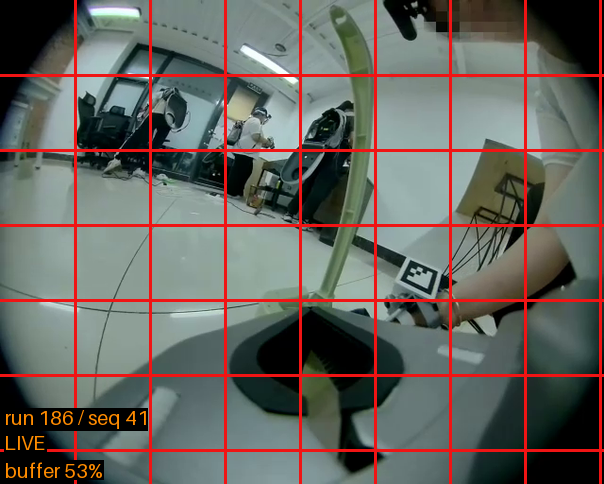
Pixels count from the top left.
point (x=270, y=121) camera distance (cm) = 261
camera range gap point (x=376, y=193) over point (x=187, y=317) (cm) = 134
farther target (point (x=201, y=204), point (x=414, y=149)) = point (x=414, y=149)
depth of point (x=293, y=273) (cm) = 43
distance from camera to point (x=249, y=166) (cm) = 203
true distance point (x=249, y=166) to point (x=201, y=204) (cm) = 148
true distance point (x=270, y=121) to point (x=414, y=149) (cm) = 297
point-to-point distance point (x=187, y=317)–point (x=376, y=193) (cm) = 178
